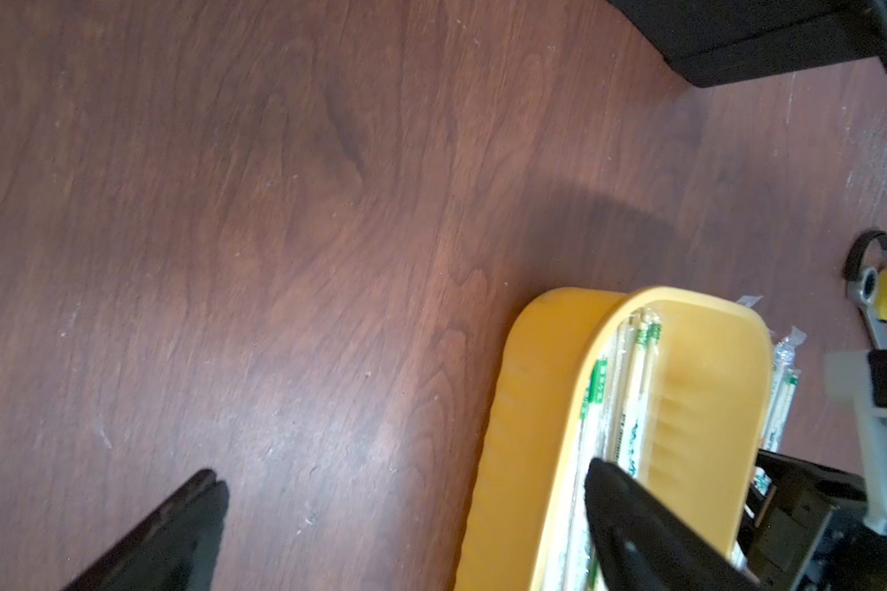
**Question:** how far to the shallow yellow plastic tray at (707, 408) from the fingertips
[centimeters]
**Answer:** 26.3cm

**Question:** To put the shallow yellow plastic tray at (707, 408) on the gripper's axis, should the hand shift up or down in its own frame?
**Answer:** down

